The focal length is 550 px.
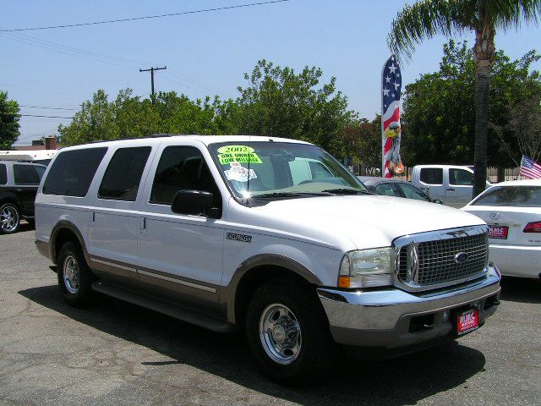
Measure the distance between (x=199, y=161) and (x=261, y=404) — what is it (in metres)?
2.21

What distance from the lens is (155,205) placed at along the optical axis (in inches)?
208

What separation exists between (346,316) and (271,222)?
950mm

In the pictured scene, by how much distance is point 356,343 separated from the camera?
374 centimetres

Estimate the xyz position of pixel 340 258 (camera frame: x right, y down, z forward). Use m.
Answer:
(0.48, 0.38, 3.73)

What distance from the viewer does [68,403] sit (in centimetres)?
402

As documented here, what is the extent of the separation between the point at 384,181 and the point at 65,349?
789 centimetres

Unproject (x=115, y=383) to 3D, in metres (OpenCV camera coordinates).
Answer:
(-1.24, 1.45, 4.37)

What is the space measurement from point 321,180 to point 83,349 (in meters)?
2.80

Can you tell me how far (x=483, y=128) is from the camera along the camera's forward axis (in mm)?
12531

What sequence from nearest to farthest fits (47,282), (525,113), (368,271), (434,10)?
(368,271)
(47,282)
(434,10)
(525,113)

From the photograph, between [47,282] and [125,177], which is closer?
[125,177]

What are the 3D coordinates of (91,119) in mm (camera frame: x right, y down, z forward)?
(-12517, -5830, 38188)

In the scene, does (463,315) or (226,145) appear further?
(226,145)

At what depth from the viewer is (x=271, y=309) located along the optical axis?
4.25m

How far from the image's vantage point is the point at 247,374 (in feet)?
14.9

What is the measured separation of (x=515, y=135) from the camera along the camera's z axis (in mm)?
30312

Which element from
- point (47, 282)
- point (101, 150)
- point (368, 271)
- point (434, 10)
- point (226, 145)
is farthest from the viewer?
point (434, 10)

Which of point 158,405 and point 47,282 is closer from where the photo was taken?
point 158,405

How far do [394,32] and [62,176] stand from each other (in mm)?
9457

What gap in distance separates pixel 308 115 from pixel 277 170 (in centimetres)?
2540

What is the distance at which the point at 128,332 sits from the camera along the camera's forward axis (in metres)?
5.75

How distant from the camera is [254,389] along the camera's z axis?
4.22 metres
